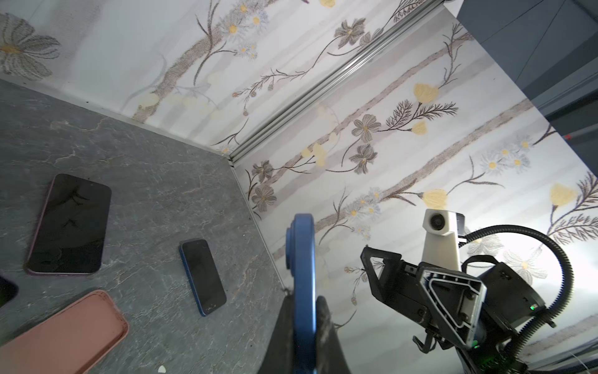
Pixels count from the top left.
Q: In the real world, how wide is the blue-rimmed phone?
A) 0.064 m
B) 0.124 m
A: A
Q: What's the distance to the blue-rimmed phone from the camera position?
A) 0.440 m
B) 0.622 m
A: A
